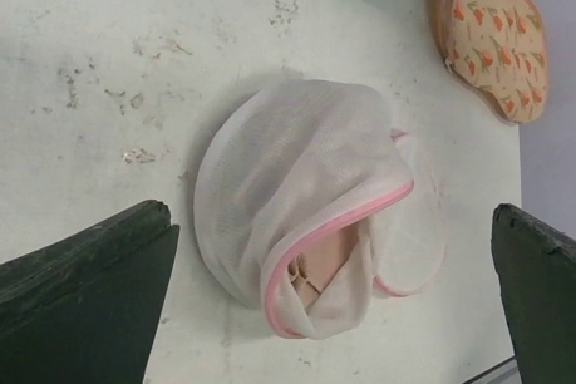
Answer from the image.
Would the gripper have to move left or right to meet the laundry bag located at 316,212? Left
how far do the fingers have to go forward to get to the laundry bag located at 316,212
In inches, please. Roughly 3.0 inches
